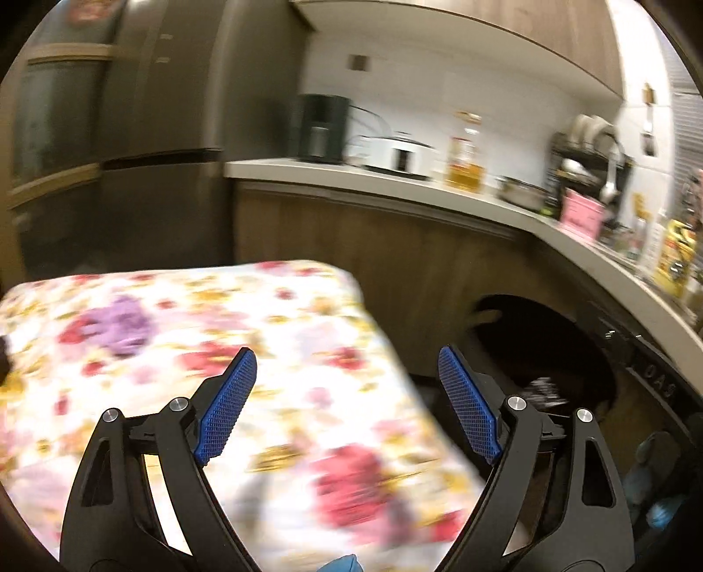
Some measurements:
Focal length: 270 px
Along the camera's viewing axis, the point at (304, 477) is 16.4 cm out.
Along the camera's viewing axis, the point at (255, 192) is 80.1 cm out.
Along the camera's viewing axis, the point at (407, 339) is 94.3 cm out.
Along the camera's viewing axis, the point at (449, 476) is 17.3 cm out.
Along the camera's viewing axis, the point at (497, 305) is 33.2 cm out.
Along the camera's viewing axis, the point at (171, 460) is 4.5 cm out.
